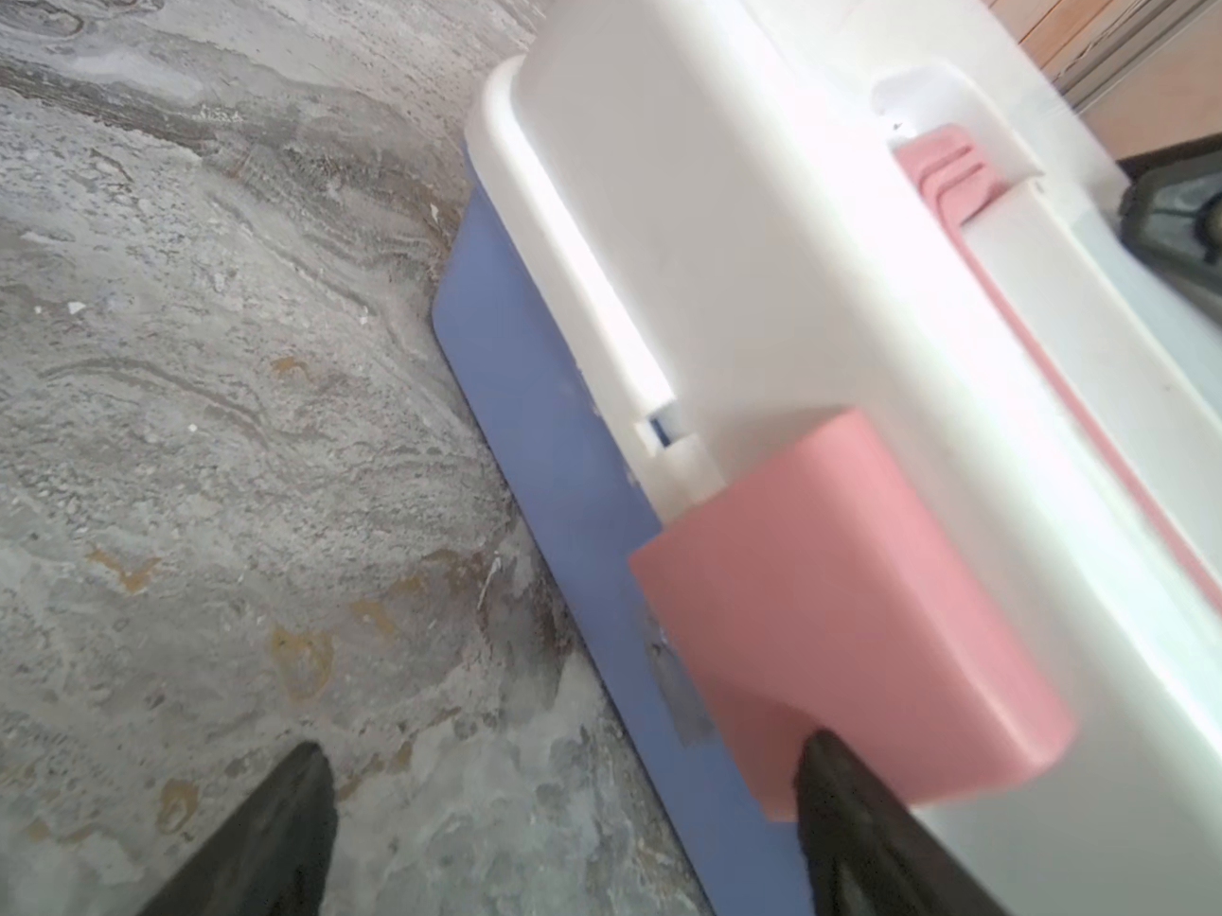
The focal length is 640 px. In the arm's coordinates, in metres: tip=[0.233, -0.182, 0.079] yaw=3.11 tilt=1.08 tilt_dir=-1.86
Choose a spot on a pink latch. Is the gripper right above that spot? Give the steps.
Pink latch: at (844, 609)
Going straight down, the gripper lands at: (428, 802)
Error right in the image ≈ 0.031 m
Error up in the image ≈ 0.019 m
Image right, in the arm's axes = (cos(yaw), sin(yaw)) = (cos(3.11), sin(3.11)) = (-1.000, 0.032)
Image up, in the arm's axes = (-sin(yaw), cos(yaw)) = (-0.032, -1.000)
Move = error right · image right + error up · image up = 0.031 · (-1.000, 0.032) + 0.019 · (-0.032, -1.000) = (-0.032, -0.018) m
Target = tip + move = (0.233, -0.182) + (-0.032, -0.018) = (0.201, -0.200) m
Distance to move = √((-0.032)² + (-0.018)²) = 0.037 m
Lined up (within 0.02 m)? 0.037 ≥ 0.02, so no
